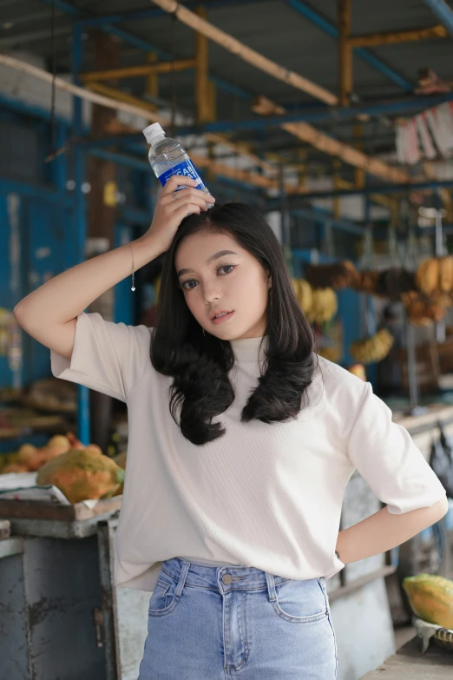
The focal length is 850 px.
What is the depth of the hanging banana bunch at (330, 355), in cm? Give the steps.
Endpoints: (318, 353), (341, 353)
Real span ≈ 27.8 cm
Span in pixels = 341 − 318 = 23 px
Depth = focal length × real span ÷ span in pixels = 850 × 27.8 ÷ 23 = 1027.4 cm
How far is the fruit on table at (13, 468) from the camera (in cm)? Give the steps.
Endpoints: (1, 470), (29, 468)
Real span ≈ 11.9 cm
Span in pixels = √((29 − 1)² + (470 − 468)²) = 28 px
Depth = focal length × real span ÷ span in pixels = 850 × 11.9 ÷ 28 = 361.2 cm
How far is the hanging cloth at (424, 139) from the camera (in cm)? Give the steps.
Endpoints: (418, 114), (432, 158)
Real span ≈ 28.6 cm
Span in pixels = √((432 − 418)² + (158 − 114)²) = 46 px
Depth = focal length × real span ÷ span in pixels = 850 × 28.6 ÷ 46 = 528.5 cm
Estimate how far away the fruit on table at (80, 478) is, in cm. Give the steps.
Endpoints: (37, 484), (120, 467)
Real span ≈ 30.1 cm
Span in pixels = √((120 − 37)² + (484 − 467)²) = 85 px
Depth = focal length × real span ÷ span in pixels = 850 × 30.1 ÷ 85 = 301.0 cm
